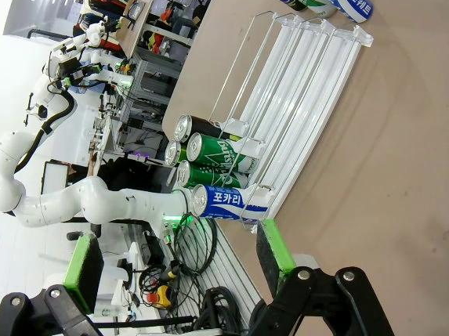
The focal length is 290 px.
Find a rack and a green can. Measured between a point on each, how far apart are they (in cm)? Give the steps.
Rack: pixel (300, 81), depth ≈ 48.3 cm
Green can: pixel (208, 151), depth ≈ 48.5 cm
Gap in the image plane ≈ 21.0 cm
Depth gap = 48.5 - 48.3 = 0.2 cm
Straight-line distance = √(gap in the image plane² + depth gap²) = √(21.0² + 0.2²) = 21.0 cm
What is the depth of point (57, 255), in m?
2.845
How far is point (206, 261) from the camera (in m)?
0.876
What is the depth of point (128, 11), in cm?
254.5
